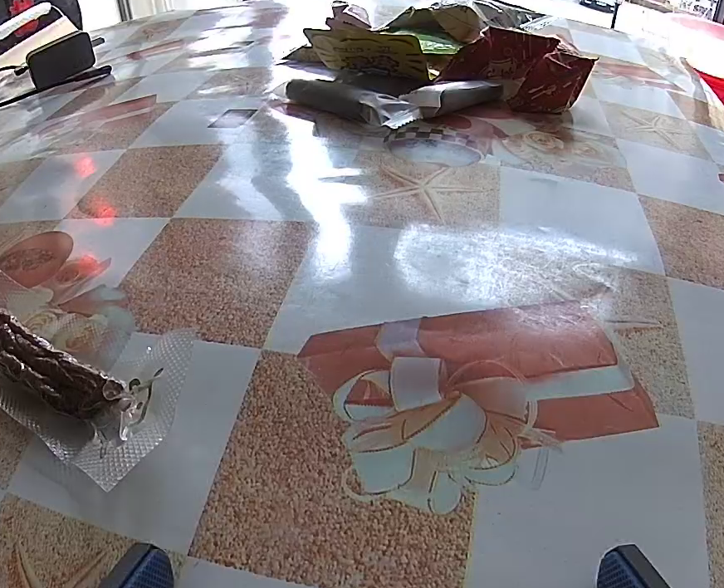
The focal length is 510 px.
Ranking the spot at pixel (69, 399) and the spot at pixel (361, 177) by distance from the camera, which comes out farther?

The spot at pixel (361, 177)

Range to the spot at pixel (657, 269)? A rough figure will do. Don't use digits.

Seventeen centimetres

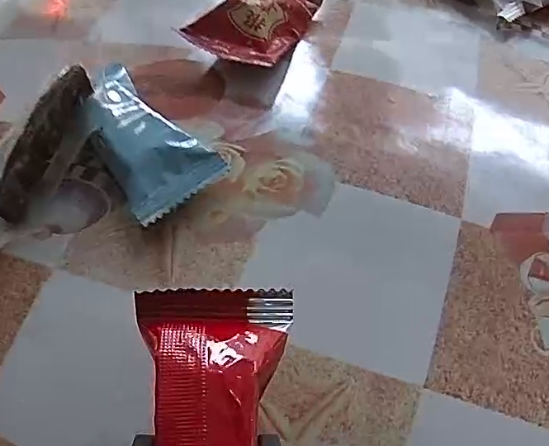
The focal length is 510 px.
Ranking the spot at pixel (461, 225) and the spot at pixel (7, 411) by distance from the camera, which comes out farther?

The spot at pixel (461, 225)

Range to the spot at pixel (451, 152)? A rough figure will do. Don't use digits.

Nineteen centimetres

